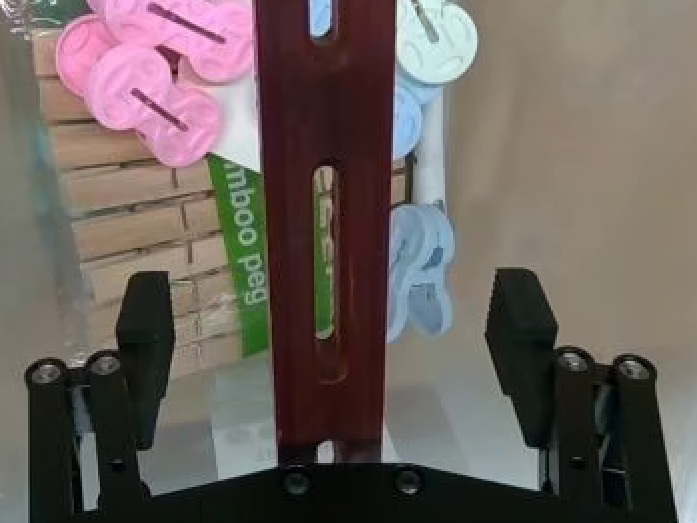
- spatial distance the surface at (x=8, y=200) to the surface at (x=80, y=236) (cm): 4
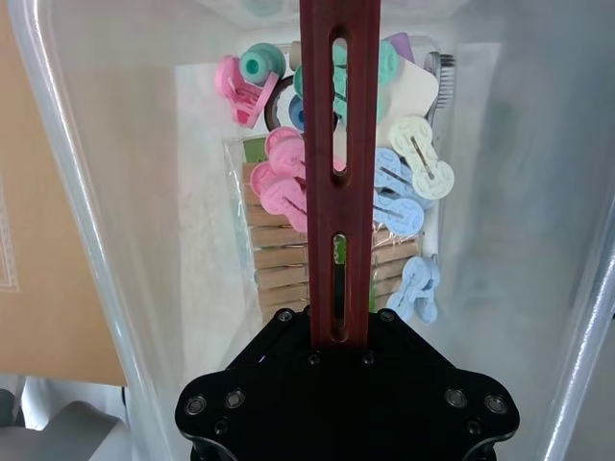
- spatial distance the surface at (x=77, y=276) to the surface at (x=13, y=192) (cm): 12
